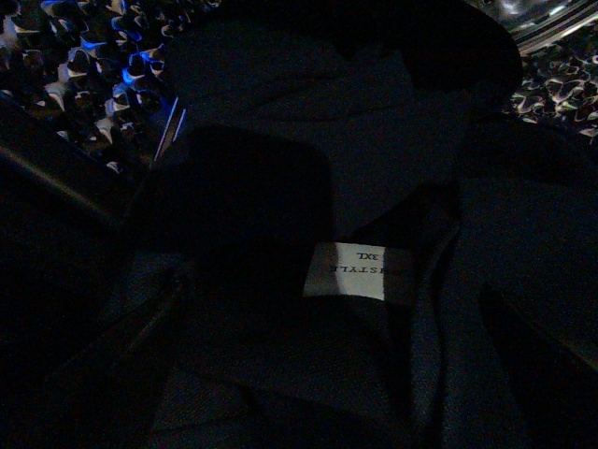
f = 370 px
The white label located at <343, 268> is located 5 cm from the end effector's fingertips.
